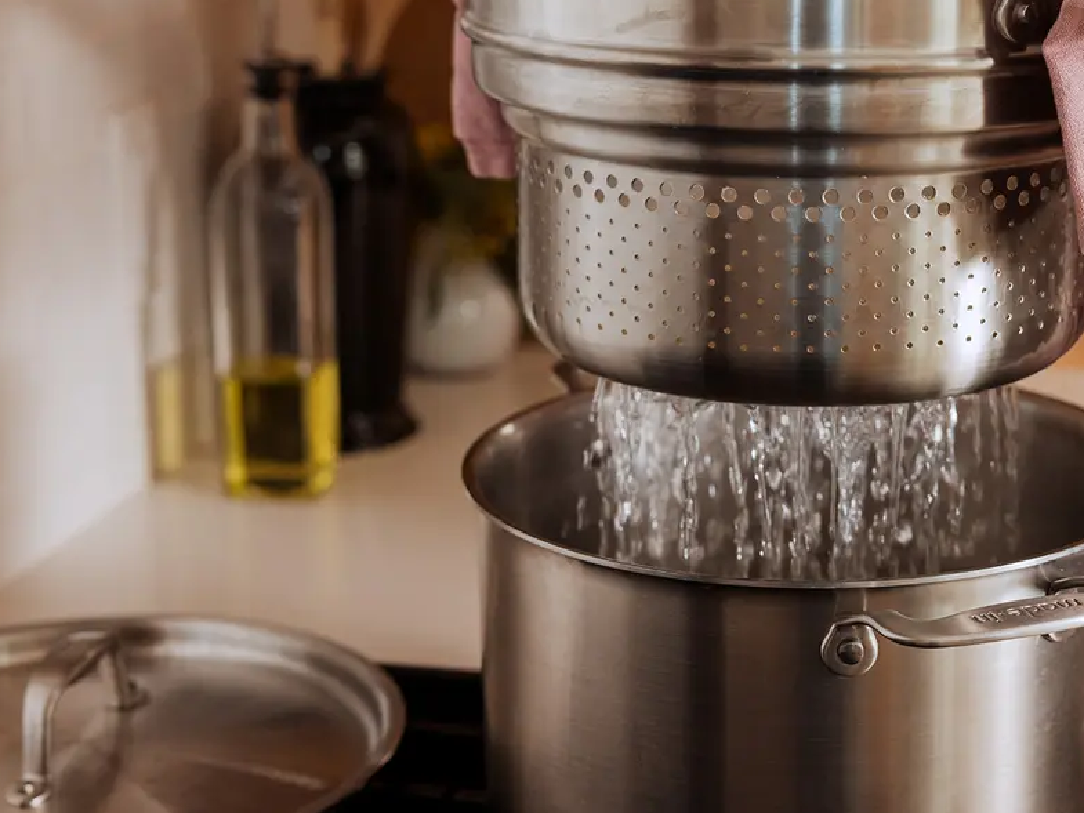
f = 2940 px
<question>How much depth separates the stainless steel colander at [783, 135] from the dark glass bottle at [366, 242] in metres? Reply in plain English.</question>
<answer>The depth gap between the stainless steel colander at [783, 135] and the farther dark glass bottle at [366, 242] is 0.60 m.</answer>
<question>Tell me how far it is between the white ceramic vase at [460, 314] and the olive oil bottle at [275, 302]. [metres] Reply in plain English.</question>
<answer>The estimated distance from the olive oil bottle at [275, 302] to the white ceramic vase at [460, 314] is 0.21 m.</answer>
<question>Quick sanity check: the white ceramic vase more than 4 m out from the camera? Answer yes or no.</question>
<answer>No</answer>
<question>In this image, which is closer: the surface at [441, 188] or the surface at [858, 599]? Reply in plain English.</question>
<answer>Weighing the surface at [441, 188] against the surface at [858, 599] for camera distance, the nearer is the surface at [858, 599].</answer>
<question>If you measured straight from the dark glass bottle at [366, 242] to the stainless steel colander at [783, 135] with a ruler, what would you get in metres? Reply in plain English.</question>
<answer>Between the dark glass bottle at [366, 242] and the stainless steel colander at [783, 135], the distance is 0.64 m.</answer>
<question>Determine the distance from the surface at [858, 599] to the surface at [441, 188]. [metres] Reply in plain English.</question>
<answer>The distance separating the surface at [858, 599] and the surface at [441, 188] is roughly 0.75 m.</answer>
